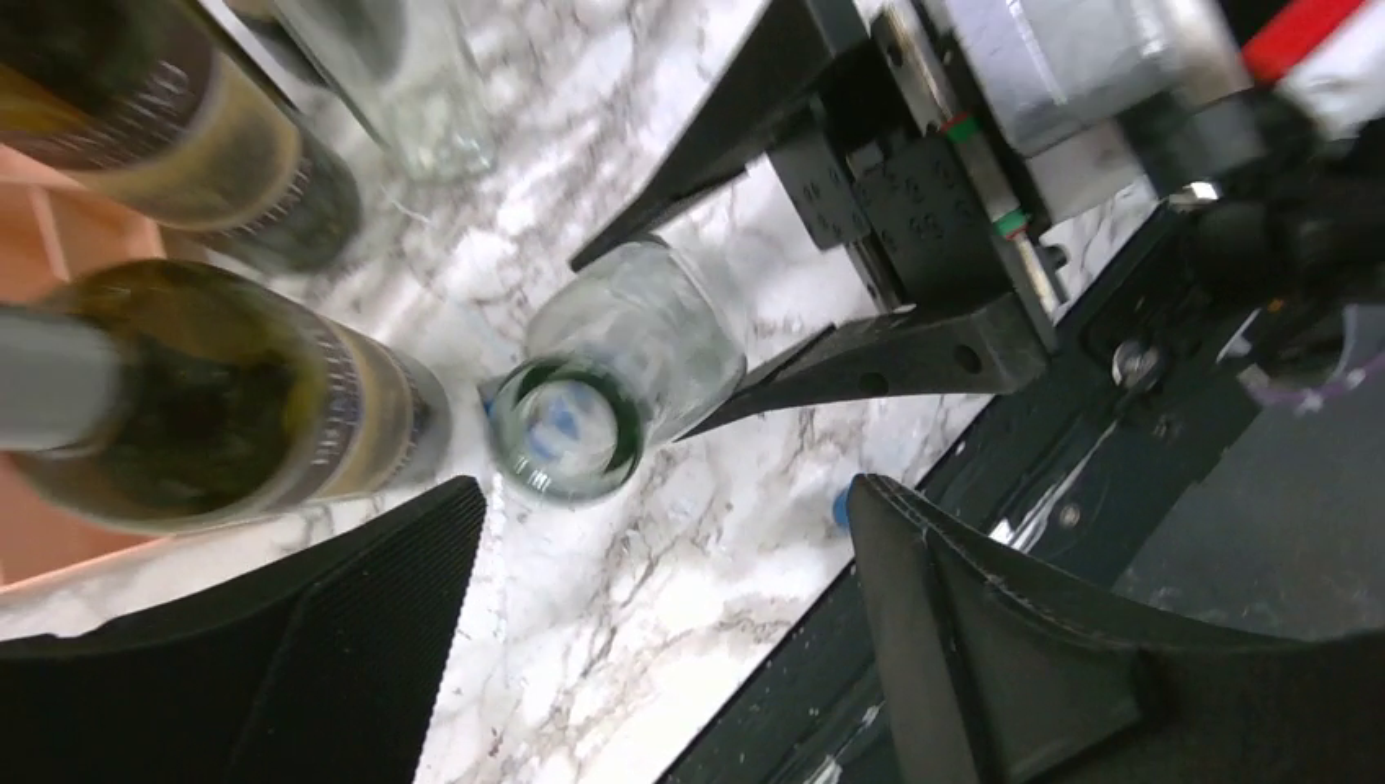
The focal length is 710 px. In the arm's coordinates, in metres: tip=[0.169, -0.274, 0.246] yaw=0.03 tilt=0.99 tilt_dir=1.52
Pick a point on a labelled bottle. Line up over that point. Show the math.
Labelled bottle: at (204, 409)
Spot straight below the gripper: (630, 485)
Error right in the image ≈ -0.107 m
Error up in the image ≈ 0.019 m
Image right, in the arm's axes = (cos(yaw), sin(yaw)) = (cos(0.03), sin(0.03)) = (1.000, 0.030)
Image up, in the arm's axes = (-sin(yaw), cos(yaw)) = (-0.030, 1.000)
Move = error right × image right + error up × image up = -0.107 × (1.000, 0.030) + 0.019 × (-0.030, 1.000) = (-0.108, 0.016) m
Target = tip + move = (0.169, -0.274) + (-0.108, 0.016) = (0.061, -0.258) m
Distance to move = √((-0.108)² + 0.016²) = 0.109 m
Lined up before the move (within 0.02 m)? 0.109 ≥ 0.02, so no
